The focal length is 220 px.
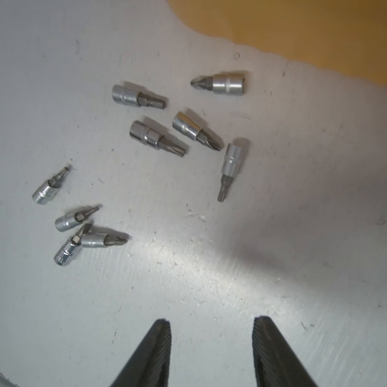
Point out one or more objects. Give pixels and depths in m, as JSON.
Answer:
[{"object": "blurred box", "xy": [358, 43], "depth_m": 0.117}]

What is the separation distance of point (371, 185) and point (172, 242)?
0.401 ft

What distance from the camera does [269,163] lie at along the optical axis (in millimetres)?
132

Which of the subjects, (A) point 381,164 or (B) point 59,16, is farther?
(B) point 59,16

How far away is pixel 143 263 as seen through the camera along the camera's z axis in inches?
5.99

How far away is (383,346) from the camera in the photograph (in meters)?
0.13

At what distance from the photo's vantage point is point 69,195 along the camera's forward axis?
0.525 ft

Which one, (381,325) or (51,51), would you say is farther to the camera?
(51,51)

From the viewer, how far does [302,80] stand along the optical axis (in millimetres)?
125

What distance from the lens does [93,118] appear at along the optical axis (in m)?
0.15

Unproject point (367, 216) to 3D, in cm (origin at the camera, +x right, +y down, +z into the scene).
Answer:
(10.0, 1.2, 12.5)

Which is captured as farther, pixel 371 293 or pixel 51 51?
pixel 51 51

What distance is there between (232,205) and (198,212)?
2.2 centimetres

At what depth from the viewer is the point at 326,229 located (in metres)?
0.13

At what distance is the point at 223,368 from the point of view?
0.15 metres

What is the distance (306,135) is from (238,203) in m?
0.05

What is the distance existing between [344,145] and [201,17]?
108mm

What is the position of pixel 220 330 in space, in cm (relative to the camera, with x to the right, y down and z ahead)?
(1.8, 8.8, 14.6)
